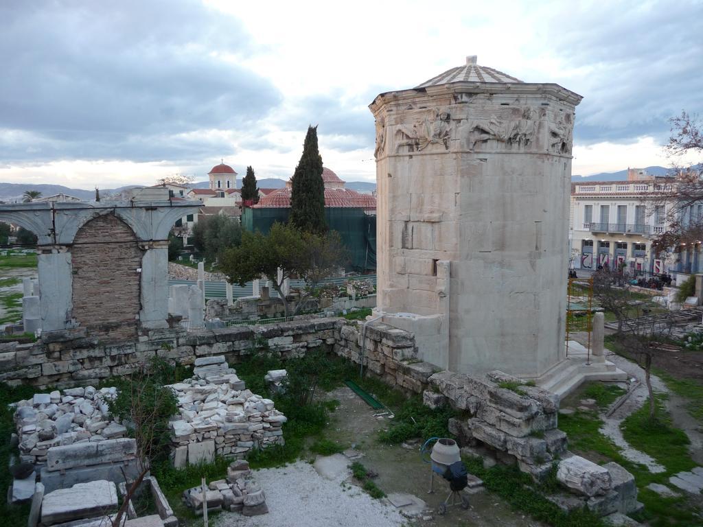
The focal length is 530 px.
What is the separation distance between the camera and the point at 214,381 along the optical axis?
8344mm

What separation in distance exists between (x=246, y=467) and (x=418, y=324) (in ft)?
15.0

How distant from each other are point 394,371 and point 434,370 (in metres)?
0.94

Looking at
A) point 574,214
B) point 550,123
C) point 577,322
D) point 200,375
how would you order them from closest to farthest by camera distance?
point 200,375
point 550,123
point 577,322
point 574,214

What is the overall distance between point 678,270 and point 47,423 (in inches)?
1281

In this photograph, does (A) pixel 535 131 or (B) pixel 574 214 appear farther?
(B) pixel 574 214

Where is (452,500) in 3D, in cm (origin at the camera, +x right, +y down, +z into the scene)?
(110, 258, 581)

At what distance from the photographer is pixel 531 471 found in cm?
588

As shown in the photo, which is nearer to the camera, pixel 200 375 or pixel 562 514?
pixel 562 514

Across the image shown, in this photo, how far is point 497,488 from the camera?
602 cm

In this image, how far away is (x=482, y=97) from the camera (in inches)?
389

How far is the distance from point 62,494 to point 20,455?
51.7 inches

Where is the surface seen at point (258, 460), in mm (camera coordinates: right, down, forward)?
(-1174, 2483, 6734)

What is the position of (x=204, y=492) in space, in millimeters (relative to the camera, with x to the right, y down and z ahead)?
(-1455, 2262, 5270)

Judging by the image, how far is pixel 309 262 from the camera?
75.9 feet

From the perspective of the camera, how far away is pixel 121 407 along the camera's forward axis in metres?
6.80

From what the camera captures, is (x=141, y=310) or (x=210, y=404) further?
(x=141, y=310)

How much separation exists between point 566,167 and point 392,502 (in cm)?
808

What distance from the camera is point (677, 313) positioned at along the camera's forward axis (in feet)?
68.5

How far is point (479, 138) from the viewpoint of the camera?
9.91 meters

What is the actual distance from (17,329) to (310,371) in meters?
13.1

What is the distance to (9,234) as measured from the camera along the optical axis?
47031 mm

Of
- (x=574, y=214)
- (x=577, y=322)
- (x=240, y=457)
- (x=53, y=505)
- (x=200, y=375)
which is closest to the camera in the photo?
(x=53, y=505)
